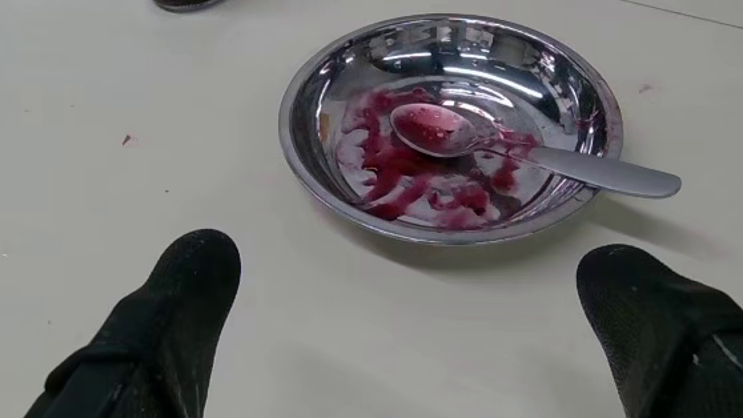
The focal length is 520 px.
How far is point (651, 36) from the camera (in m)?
0.280
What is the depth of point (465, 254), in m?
0.202
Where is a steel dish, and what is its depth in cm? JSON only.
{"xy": [337, 73], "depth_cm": 25.3}
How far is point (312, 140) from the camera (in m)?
0.230
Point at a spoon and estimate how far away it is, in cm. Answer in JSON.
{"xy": [535, 156], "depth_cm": 20.8}
